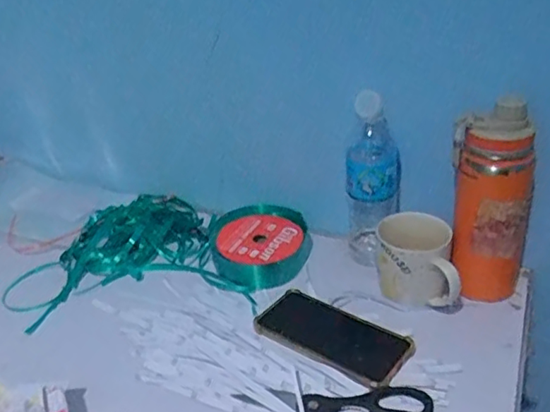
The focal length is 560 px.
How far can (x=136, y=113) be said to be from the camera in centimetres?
88.2

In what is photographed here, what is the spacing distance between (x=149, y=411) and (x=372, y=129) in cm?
40.2

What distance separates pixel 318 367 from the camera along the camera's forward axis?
0.58 m

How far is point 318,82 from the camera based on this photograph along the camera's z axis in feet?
2.28

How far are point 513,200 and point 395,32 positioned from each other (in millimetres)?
219

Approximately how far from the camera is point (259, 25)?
2.235 feet

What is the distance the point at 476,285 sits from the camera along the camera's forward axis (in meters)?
0.71

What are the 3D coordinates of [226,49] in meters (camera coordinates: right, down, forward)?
(-0.063, -0.206, 0.740)

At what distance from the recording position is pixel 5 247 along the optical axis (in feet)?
2.78

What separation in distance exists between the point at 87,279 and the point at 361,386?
0.40 meters

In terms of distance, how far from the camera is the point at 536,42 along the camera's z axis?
18.83 inches

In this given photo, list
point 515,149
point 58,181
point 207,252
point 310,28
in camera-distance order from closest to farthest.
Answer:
point 515,149
point 310,28
point 207,252
point 58,181

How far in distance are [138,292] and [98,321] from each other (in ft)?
0.21

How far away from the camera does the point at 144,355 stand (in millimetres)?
630

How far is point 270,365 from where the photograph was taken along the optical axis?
59.4cm

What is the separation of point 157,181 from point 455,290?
0.52m

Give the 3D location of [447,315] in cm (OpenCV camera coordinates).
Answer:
(20.0, 12.7, 65.1)

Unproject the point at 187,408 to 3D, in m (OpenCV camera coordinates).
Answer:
(-0.087, 0.202, 0.562)

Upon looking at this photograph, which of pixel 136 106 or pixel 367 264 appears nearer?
pixel 367 264

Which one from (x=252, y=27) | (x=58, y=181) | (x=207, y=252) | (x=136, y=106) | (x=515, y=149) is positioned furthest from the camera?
(x=58, y=181)

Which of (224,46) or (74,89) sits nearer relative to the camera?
(224,46)

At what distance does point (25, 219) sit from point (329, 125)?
1.718 feet

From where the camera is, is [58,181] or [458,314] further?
[58,181]
